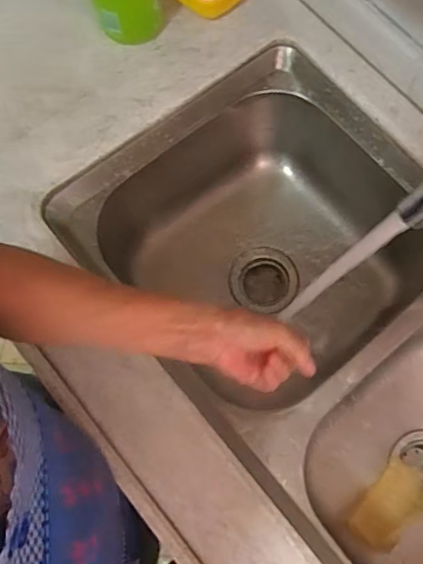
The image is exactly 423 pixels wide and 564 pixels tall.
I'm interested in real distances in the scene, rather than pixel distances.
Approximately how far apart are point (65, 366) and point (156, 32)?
1.444 ft

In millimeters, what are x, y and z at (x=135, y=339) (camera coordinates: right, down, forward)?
(-60, 49, 440)

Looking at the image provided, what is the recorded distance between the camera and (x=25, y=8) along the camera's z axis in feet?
2.483

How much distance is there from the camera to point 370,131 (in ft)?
2.178

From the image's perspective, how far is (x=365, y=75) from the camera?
0.664 meters

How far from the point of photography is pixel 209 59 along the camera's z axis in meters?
0.687

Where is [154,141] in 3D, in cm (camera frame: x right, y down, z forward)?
(-6.9, -18.4, 68.7)

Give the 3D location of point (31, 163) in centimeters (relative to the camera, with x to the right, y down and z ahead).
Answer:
(-21.2, -14.4, 65.2)

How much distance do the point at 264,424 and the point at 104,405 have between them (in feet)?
0.574

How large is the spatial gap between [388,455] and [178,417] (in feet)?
1.128

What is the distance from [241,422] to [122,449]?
0.131 meters

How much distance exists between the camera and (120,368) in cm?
56.3

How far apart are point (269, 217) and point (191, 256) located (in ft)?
0.468

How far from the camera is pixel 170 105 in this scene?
0.666m

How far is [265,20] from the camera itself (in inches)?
27.61

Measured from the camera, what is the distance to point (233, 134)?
0.756m

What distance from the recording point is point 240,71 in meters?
0.696
